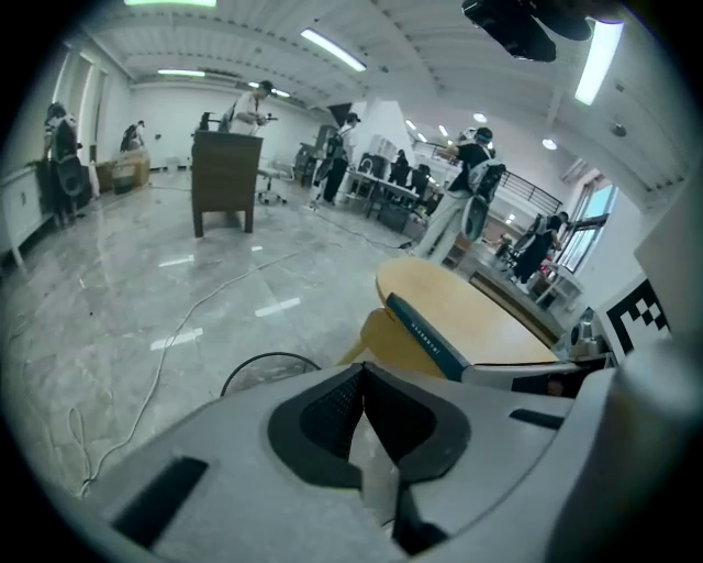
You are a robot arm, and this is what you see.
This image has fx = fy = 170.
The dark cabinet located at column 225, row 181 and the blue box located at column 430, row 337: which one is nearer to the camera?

The blue box

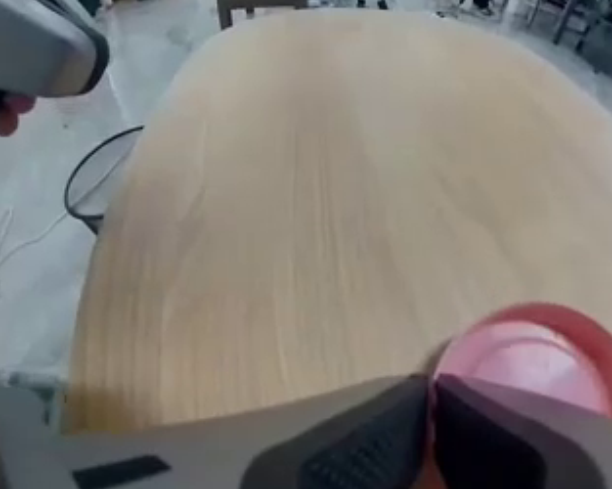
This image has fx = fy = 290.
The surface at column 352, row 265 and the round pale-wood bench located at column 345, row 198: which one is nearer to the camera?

The surface at column 352, row 265

